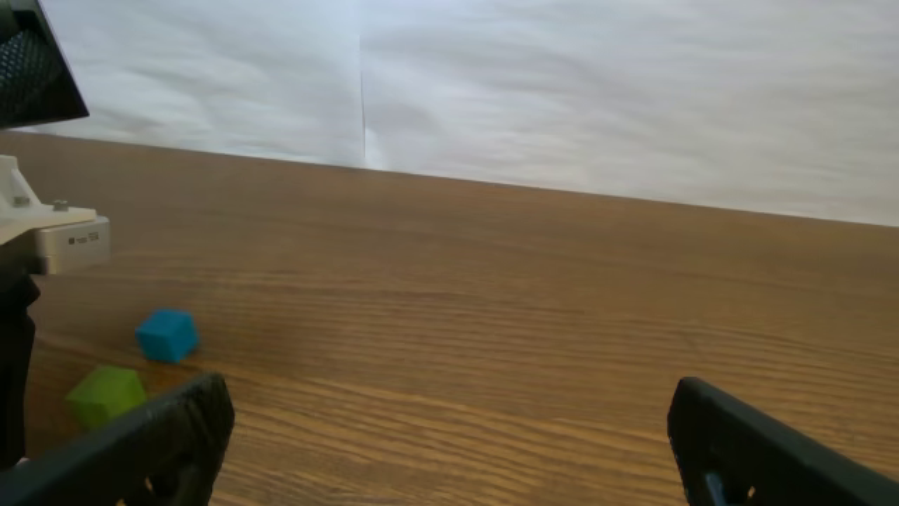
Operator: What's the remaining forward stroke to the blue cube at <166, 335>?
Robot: About 17.9 centimetres
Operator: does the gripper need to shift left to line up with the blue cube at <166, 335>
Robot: Yes
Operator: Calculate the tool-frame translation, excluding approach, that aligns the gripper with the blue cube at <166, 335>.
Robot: Left by 20.0 centimetres; down by 12.6 centimetres
